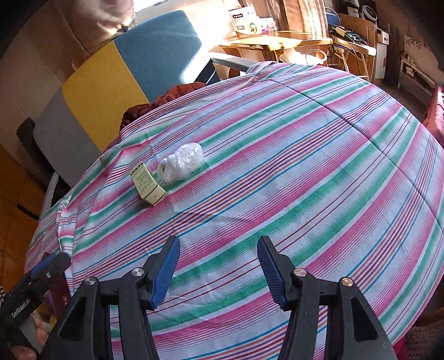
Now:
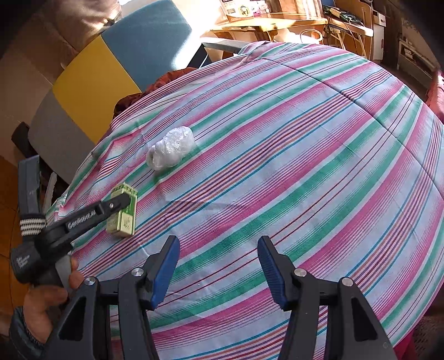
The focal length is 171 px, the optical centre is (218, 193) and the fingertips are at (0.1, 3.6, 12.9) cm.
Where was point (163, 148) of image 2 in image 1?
[174, 162]
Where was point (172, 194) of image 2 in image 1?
[181, 206]
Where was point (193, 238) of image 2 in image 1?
[199, 246]
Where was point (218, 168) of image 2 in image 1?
[225, 184]
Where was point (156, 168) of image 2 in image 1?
[166, 180]
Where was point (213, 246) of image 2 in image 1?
[218, 255]
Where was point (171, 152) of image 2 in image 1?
[182, 166]
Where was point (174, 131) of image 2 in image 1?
[185, 147]
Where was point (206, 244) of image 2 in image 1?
[212, 253]
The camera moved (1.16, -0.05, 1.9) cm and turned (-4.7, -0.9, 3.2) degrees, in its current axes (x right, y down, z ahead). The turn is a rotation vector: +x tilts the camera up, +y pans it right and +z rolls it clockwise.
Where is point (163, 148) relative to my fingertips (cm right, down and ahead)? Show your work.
Same point in image 1: (174, 162)
Lens distortion: too large to triangulate
Estimated depth ≈ 21.1 cm
Right of the camera ≈ -7.3 cm
Down from the camera ≈ -6.0 cm
From the fingertips = (right, down, depth) − fingertips = (-7.3, -6.0, 21.1) − (0.1, 3.6, 12.9) = (-7.4, -9.6, 8.2) cm
Between the fingers? no
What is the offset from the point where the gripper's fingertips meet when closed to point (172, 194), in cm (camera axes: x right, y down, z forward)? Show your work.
Same point in image 1: (181, 206)
Lens distortion: small
Corrected for the turn = (181, 206) rotated by (4.7, 0.9, -3.2) degrees = (184, 194)
Shift in x = 184 − 172 = 12 px
Pixels from centre = 184 − 218 = -34 px
Depth = (focal length × move right − pixels from centre × move ahead) ÷ shift = (171 × 1.16 − (-34) × 1.9) ÷ 12 = (198.36 − (-64.6)) ÷ 12 = 262.96 ÷ 12 = 21.9 cm
Right of the camera = (x − centre x) × depth ÷ focal length = (172 − 218) × 21.9 ÷ 171 = -5.9 cm
Down from the camera = (y − centre y) × depth ÷ focal length = (194 − 193) × 21.9 ÷ 171 = 0.1 cm
From the fingertips = (right, down, depth) − fingertips = (-5.9, 0.1, 21.9) − (0.1, 3.6, 12.9) = (-6.0, -3.5, 9.0) cm
Between the fingers? no
